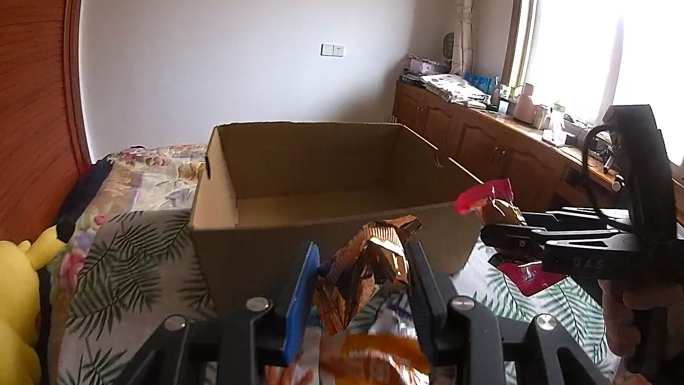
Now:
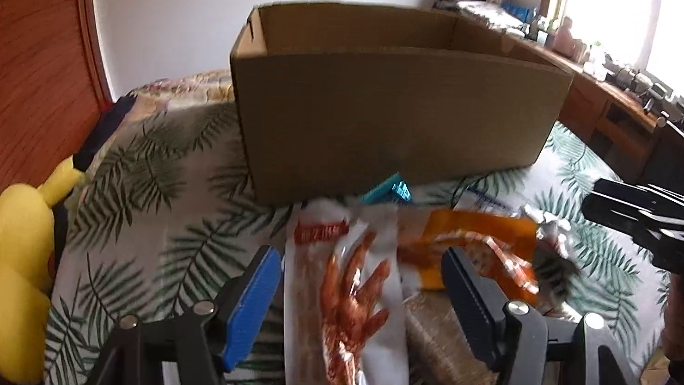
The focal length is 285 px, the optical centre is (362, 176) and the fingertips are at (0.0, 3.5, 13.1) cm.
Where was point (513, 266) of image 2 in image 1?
[409, 376]
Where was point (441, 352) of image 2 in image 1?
out of view
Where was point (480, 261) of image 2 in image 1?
[382, 373]
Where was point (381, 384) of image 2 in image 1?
out of view
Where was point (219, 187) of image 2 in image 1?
[189, 298]
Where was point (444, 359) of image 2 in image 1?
out of view
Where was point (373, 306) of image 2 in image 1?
out of view
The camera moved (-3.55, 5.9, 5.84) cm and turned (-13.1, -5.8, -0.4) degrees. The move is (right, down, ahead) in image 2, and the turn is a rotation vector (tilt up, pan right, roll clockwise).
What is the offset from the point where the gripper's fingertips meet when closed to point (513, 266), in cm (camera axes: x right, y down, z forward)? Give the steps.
In image 1: (409, 376)
Lens distortion: too large to triangulate
Depth by eye ≈ 14.8 cm
Right of the camera ≈ 9.1 cm
Down from the camera ≈ 5.4 cm
From the fingertips = (right, down, depth) - fingertips = (9.1, 5.4, 14.8) - (0.0, 3.5, 13.1) = (9.1, 1.9, 1.7) cm
Between the fingers? no
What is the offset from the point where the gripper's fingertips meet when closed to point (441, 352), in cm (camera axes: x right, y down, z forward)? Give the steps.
In image 1: out of view, so can't triangulate
Depth by eye ≈ 12.2 cm
Right of the camera ≈ 4.1 cm
Down from the camera ≈ 9.0 cm
From the fingertips = (right, down, depth) - fingertips = (4.1, 9.0, 12.2) - (0.0, 3.5, 13.1) = (4.1, 5.5, -0.9) cm
Between the fingers? no
